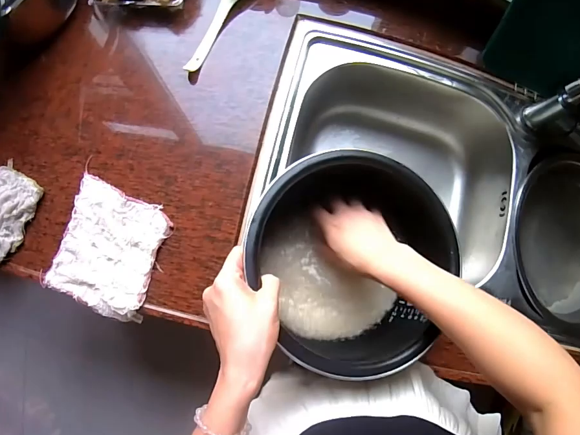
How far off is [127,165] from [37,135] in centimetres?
19.7

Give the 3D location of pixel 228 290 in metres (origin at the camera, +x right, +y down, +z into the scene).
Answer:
(-0.054, 0.062, 0.338)

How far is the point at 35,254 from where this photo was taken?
0.534 meters

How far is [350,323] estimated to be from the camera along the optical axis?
0.494 metres

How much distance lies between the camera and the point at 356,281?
0.501 metres

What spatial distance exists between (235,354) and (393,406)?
0.176 metres

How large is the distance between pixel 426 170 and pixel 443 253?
41.5cm

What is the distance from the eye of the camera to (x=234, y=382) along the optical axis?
0.315 meters

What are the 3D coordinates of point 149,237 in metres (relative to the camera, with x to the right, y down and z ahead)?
(-0.195, 0.024, 0.534)

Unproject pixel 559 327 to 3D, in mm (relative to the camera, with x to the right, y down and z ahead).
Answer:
(467, 174, 555)

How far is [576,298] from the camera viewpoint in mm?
636

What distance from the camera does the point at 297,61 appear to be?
0.595 m

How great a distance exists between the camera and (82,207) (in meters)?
0.542

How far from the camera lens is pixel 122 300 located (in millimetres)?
519

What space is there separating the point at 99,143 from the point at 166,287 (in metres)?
0.249

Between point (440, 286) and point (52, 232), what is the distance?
54.5cm

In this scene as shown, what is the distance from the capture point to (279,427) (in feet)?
1.212
